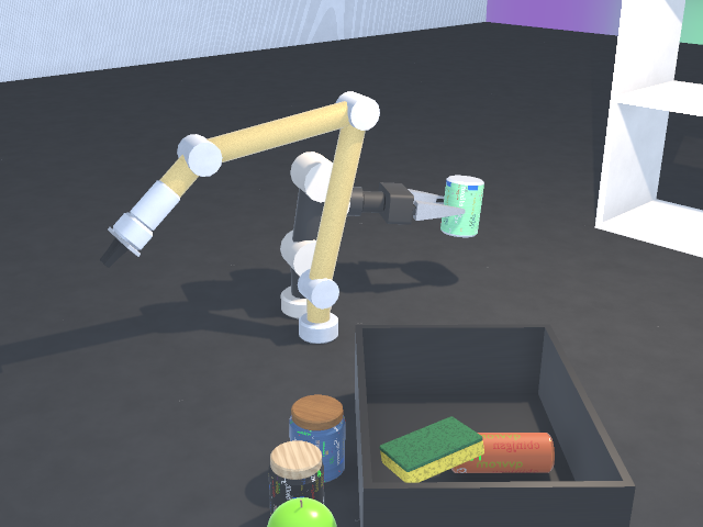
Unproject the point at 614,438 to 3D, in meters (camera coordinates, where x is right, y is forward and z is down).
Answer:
(0.382, 1.224, 0.254)

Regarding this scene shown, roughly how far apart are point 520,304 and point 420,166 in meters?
0.995

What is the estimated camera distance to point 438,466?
1.044 m

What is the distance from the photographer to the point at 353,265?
6.003ft

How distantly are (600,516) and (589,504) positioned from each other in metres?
0.022

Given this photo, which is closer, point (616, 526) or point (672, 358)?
point (616, 526)

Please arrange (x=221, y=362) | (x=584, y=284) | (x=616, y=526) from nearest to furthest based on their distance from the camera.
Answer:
(x=616, y=526)
(x=221, y=362)
(x=584, y=284)

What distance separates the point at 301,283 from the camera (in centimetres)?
148.4

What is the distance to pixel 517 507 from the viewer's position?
936 millimetres

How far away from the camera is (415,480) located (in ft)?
3.388

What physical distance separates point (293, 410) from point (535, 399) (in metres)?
0.420

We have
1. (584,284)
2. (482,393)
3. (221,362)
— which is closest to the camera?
(482,393)

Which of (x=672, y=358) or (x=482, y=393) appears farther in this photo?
(x=672, y=358)

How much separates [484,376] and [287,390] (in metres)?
0.313

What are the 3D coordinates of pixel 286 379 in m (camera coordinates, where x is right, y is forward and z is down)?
(-0.107, 1.376, 0.189)

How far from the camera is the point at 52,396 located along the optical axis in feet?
4.340

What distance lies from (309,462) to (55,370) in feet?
1.943

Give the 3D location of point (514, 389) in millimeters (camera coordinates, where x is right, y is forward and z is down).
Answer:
(257, 1329, 198)

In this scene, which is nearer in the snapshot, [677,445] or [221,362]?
[677,445]

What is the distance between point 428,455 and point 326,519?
0.529 ft

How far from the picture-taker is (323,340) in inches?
58.51

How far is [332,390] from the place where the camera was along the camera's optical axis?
4.413ft

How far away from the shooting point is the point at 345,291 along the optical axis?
1.701 metres
